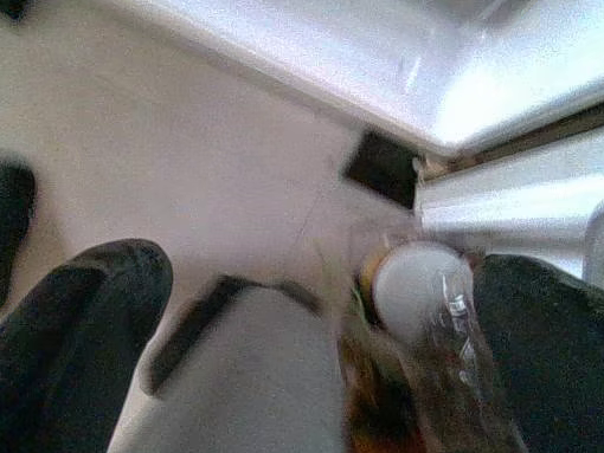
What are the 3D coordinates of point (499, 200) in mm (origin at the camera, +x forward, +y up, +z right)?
(391, 21, 158)

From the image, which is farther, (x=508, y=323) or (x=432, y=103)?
(x=432, y=103)

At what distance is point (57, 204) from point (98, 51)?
18.8cm

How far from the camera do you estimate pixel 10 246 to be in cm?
54.9

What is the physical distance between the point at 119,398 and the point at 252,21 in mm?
462

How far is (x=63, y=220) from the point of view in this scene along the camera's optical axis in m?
0.564

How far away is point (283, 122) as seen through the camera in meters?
0.579

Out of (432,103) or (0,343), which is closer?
(0,343)

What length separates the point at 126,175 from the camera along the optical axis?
57.1 centimetres

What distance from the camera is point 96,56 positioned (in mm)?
559

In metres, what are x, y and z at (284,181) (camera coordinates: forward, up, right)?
(0.588, 0.055, -0.022)

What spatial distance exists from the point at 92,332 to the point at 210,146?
53.0 cm

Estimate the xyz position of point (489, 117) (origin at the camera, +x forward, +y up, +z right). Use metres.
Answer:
(0.461, 0.103, 0.177)

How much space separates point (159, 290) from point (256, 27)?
1.440ft

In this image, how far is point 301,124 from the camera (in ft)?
1.902

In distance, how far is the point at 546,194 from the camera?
0.323 metres

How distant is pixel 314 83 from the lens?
514 millimetres

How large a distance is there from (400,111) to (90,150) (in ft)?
1.188

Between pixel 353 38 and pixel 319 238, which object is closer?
pixel 353 38

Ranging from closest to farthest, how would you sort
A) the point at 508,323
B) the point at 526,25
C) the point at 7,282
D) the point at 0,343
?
the point at 0,343
the point at 508,323
the point at 526,25
the point at 7,282

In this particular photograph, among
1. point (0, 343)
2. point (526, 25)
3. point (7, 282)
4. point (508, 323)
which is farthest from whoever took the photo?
point (7, 282)

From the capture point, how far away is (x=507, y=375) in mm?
91

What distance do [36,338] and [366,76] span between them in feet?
1.550
